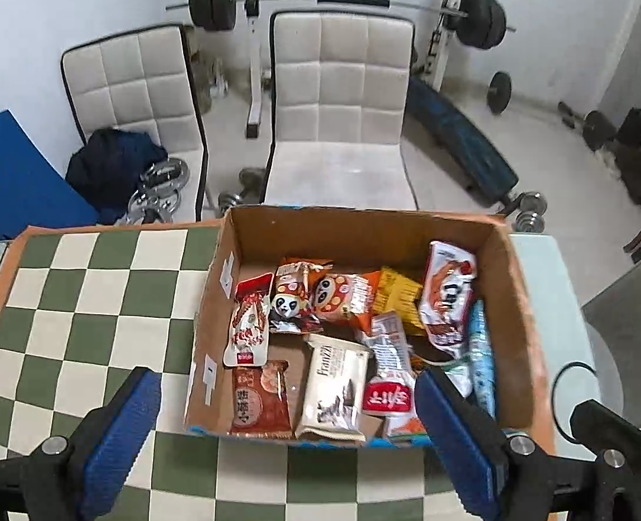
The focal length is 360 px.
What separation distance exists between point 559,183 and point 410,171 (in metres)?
0.969

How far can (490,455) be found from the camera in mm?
72

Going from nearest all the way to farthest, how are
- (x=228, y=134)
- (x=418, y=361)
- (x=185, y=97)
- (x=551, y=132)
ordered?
1. (x=418, y=361)
2. (x=185, y=97)
3. (x=228, y=134)
4. (x=551, y=132)

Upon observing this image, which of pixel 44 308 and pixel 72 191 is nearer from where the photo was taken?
pixel 44 308

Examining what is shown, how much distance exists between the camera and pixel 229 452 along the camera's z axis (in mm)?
362

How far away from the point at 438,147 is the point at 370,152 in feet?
2.909

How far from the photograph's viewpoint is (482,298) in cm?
43.7

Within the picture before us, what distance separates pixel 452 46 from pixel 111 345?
2300 millimetres

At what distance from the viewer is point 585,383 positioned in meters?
0.428

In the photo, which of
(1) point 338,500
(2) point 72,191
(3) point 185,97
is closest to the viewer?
(1) point 338,500

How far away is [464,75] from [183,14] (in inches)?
68.04

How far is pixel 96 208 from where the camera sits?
87.1 cm

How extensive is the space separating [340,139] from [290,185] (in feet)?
0.813

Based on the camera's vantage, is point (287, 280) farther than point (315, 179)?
No

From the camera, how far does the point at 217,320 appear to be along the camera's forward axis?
1.251 ft

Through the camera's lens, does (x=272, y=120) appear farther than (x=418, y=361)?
Yes

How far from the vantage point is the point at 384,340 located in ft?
1.353

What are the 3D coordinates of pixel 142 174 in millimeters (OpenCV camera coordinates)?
(-516, -256, 952)

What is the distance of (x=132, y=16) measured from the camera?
111.1 centimetres

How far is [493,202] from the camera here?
157.5 cm

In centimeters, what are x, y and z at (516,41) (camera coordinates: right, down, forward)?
(127.8, -138.0, 175.3)

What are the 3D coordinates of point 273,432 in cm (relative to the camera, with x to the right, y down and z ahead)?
(-4.8, 18.6, 36.2)

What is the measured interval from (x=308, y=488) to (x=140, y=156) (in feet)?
3.163
